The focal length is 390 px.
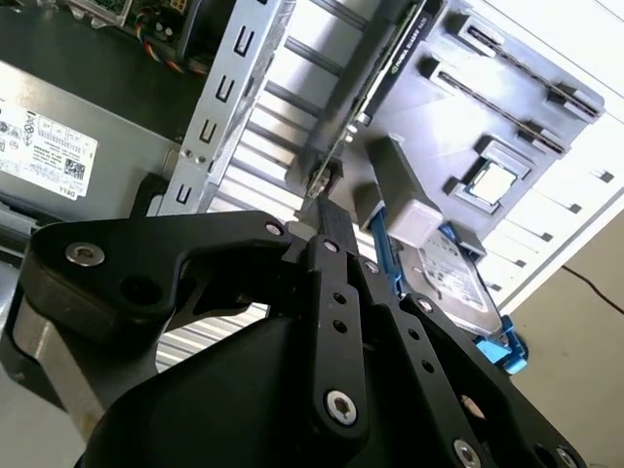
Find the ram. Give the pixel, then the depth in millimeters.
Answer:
(507,60), 315 millimeters

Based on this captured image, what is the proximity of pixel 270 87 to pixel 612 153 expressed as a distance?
1.079 feet

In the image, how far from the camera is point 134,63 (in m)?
0.259

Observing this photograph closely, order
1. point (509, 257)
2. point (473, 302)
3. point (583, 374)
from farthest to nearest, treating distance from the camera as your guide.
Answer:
point (583, 374)
point (509, 257)
point (473, 302)

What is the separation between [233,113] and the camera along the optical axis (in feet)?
0.589

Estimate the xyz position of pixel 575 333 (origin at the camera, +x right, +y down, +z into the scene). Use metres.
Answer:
(1.109, 0.422, 1.599)

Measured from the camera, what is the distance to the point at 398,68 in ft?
0.830

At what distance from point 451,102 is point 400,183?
11.4 cm

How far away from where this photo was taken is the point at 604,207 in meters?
0.398

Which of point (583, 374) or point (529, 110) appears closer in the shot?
point (529, 110)

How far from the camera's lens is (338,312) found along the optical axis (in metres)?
0.086

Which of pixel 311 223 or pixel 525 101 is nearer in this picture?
pixel 311 223

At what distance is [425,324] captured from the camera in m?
0.110

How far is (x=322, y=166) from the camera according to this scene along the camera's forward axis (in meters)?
0.287

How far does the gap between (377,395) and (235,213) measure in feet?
0.206

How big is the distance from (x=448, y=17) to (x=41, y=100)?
284mm

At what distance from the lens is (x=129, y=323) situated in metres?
0.064

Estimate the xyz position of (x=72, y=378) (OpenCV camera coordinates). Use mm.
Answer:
(-40, 24, 64)
